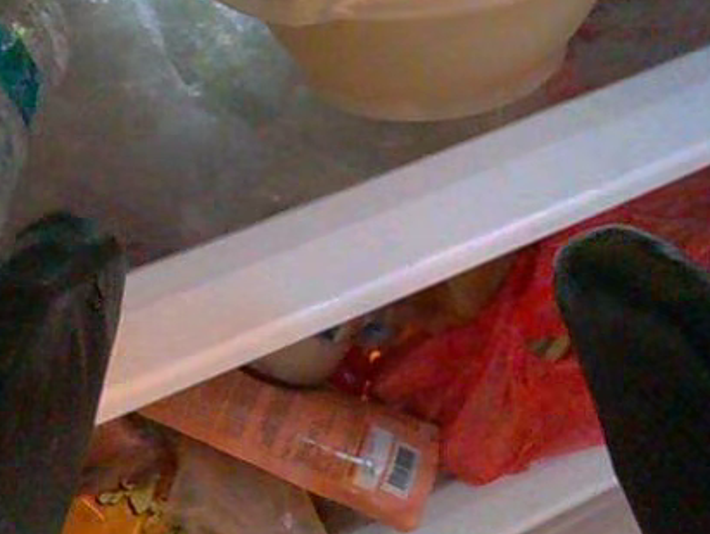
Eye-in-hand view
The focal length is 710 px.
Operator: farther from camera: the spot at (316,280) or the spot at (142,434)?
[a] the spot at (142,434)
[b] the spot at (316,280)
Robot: a
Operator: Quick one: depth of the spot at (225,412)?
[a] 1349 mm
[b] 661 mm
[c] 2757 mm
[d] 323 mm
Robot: d
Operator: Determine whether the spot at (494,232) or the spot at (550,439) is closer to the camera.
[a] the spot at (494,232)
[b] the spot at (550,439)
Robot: a
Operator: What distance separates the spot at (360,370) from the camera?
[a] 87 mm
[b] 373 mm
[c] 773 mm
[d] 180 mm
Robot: b
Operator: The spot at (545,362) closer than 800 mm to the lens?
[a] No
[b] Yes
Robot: b
